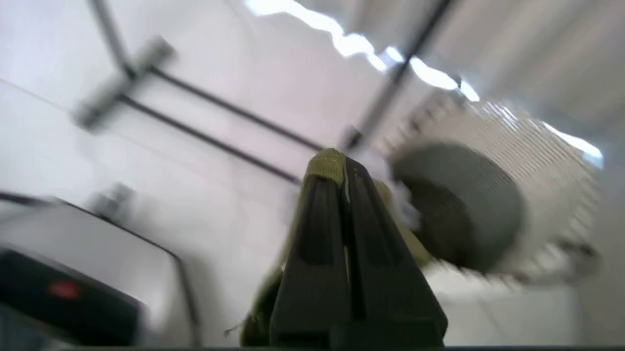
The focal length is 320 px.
the surface at (607, 120) observed depth = 117.1 cm
the surface at (267, 99) distance from the surface at (396, 27) = 54.4 cm
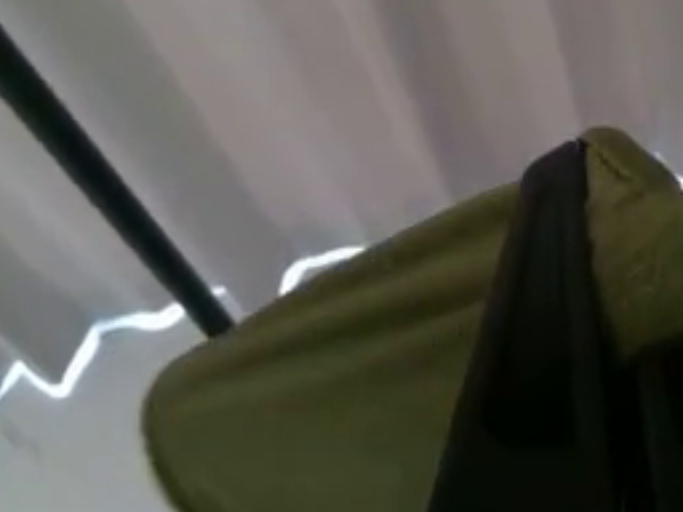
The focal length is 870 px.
the surface at (121, 68) observed depth = 124.3 cm
the surface at (14, 241) distance from the surface at (174, 334) = 30.8 cm
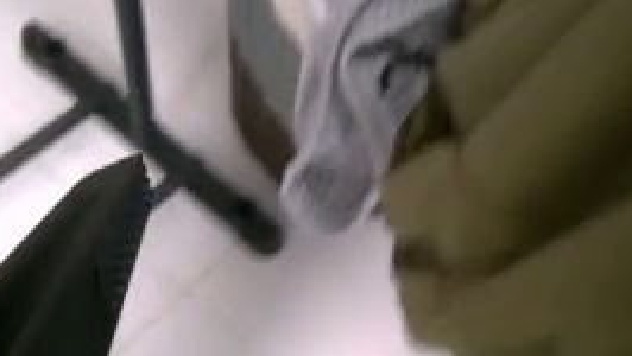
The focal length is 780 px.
the surface at (174, 312) observed depth = 82.2 cm
the surface at (238, 214) distance from the surface at (184, 335) = 14.3 cm
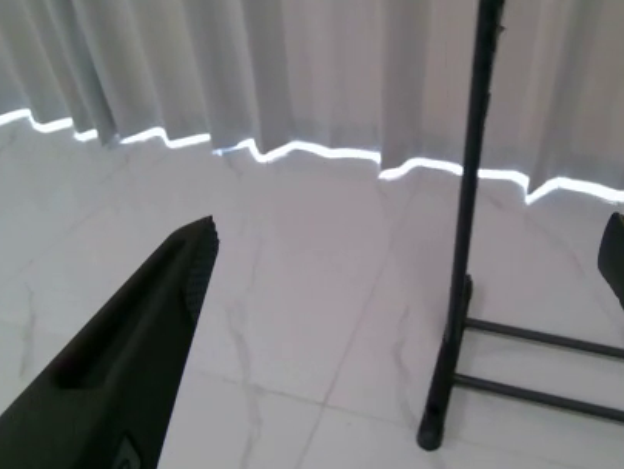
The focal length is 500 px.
the surface at (439, 68) observed depth = 129.3 cm
the surface at (439, 68) distance from the surface at (290, 26) = 42.4 cm
